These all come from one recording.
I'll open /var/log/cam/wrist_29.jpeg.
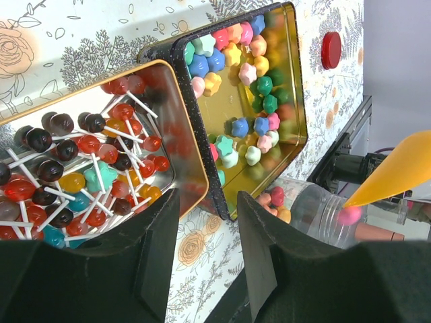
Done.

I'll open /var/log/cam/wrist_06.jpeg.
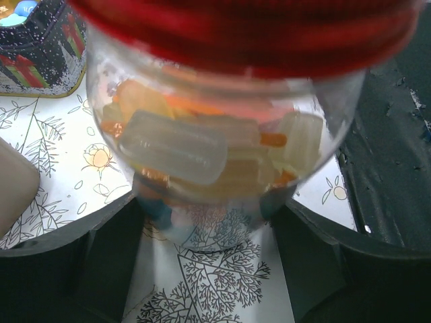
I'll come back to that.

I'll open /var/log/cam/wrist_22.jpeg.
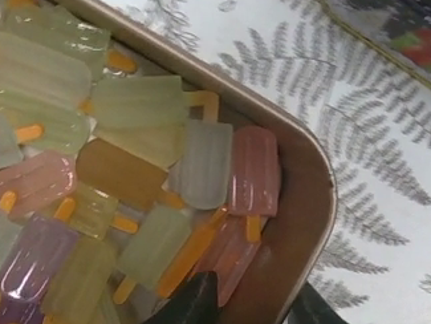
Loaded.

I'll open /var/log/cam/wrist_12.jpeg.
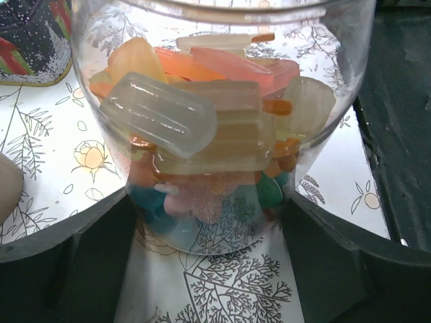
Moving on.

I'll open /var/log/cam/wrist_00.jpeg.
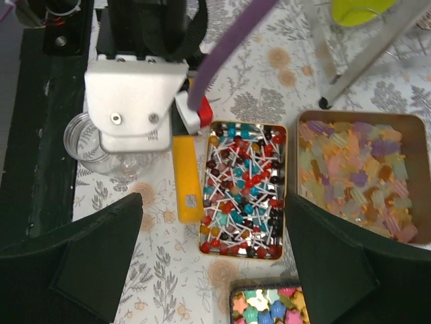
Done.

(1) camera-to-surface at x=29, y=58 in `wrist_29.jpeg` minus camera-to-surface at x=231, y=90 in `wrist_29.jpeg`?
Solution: Around -13.5cm, I think.
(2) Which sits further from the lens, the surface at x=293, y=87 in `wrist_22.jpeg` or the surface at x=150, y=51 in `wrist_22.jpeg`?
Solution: The surface at x=293, y=87 in `wrist_22.jpeg` is farther.
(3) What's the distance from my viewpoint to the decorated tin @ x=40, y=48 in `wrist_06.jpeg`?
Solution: Looks like 15.7cm.
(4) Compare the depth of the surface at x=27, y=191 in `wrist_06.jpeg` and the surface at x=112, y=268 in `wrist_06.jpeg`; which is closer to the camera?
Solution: Going with the surface at x=112, y=268 in `wrist_06.jpeg`.
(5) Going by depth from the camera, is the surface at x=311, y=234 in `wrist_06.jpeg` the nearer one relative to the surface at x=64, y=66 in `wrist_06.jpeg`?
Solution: yes
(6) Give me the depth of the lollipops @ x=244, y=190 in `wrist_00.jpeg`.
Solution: The lollipops @ x=244, y=190 in `wrist_00.jpeg` sits about 39.9cm away.
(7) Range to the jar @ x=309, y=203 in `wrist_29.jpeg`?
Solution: 27.7cm from the camera.
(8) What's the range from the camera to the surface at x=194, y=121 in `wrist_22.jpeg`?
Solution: The surface at x=194, y=121 in `wrist_22.jpeg` sits about 15.0cm away.
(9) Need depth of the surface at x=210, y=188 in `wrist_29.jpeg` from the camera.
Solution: The depth is 23.4cm.
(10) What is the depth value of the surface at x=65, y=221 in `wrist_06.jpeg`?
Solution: Somewhere near 14.7cm.
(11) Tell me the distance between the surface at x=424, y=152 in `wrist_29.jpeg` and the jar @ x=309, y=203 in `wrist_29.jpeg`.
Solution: Looks like 10.8cm.
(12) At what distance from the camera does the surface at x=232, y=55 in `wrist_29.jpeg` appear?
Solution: Its depth is about 26.6cm.
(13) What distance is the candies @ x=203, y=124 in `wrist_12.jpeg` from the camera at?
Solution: About 5.6cm.
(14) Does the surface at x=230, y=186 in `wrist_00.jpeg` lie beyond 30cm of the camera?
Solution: yes
